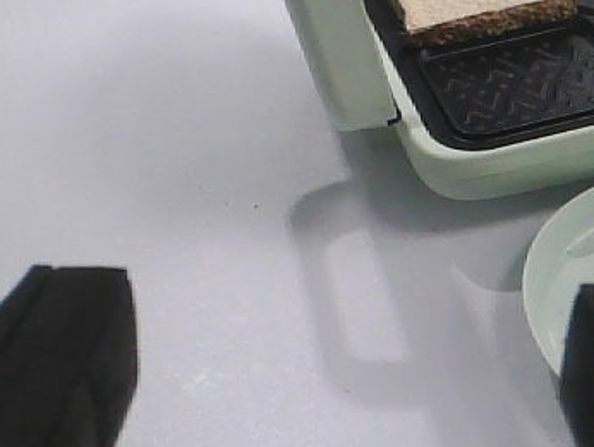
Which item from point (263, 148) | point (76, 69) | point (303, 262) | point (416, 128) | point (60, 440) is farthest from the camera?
point (76, 69)

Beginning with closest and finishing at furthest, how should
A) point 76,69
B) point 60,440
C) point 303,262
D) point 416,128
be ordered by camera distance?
point 60,440, point 416,128, point 303,262, point 76,69

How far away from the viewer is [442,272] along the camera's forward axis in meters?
0.439

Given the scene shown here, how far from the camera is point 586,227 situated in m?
0.427

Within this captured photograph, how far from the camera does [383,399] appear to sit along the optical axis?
0.389 m

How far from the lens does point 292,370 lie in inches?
16.24

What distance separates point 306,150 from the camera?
54.1 cm

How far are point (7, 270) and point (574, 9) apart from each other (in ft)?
1.205

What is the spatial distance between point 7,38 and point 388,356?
502mm

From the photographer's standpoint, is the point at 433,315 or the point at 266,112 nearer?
the point at 433,315

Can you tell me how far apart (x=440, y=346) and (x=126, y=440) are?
150 mm

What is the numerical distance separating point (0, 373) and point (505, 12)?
0.448 m

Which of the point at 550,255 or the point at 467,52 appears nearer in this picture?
the point at 550,255

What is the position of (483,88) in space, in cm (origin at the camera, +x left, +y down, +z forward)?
(-10.4, -7.5, 46.2)

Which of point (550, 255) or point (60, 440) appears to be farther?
point (550, 255)

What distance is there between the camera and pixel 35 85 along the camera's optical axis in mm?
671

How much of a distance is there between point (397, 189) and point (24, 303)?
1.327 ft

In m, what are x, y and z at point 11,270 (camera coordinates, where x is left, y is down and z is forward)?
(0.164, 0.026, 0.505)

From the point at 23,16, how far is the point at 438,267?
0.509 m

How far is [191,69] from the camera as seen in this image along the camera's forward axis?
0.648m

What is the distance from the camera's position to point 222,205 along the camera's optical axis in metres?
0.515

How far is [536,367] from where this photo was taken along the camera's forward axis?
0.385 meters

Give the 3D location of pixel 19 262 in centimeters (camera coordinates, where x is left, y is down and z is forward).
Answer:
(16.1, 2.1, 51.1)
